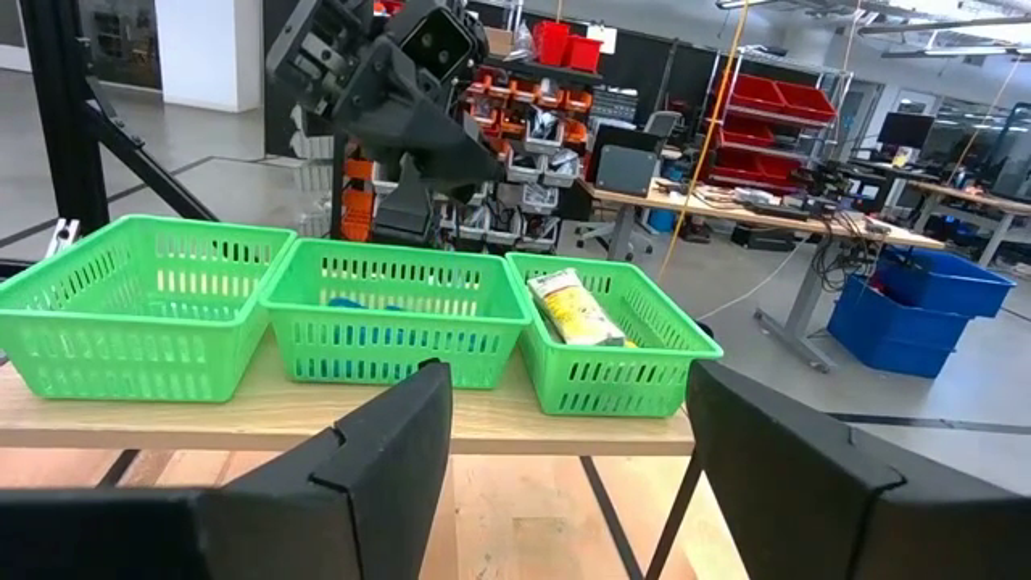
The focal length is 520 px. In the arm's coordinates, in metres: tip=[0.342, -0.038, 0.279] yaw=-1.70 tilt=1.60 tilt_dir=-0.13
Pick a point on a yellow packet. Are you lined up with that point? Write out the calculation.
Yellow packet: pixel (575, 311)
Spot straight below the gripper: below the image
Error right in the image ≈ 0.038 m
Error up in the image ≈ 0.222 m
Image right, in the arm's axes = (cos(yaw), sin(yaw)) = (cos(-1.70), sin(-1.70)) = (-0.129, -0.992)
Image up, in the arm's axes = (-sin(yaw), cos(yaw)) = (0.992, -0.129)
Move = error right · image right + error up · image up = 0.038 · (-0.129, -0.992) + 0.222 · (0.992, -0.129) = (0.215, -0.066) m
New position = tip + move = (0.342, -0.038) + (0.215, -0.066) = (0.557, -0.104) m
Length of the move = √(0.215² + (-0.066)²) = 0.225 m
Lined up (within 0.02 m)? 0.225 ≥ 0.02, so no
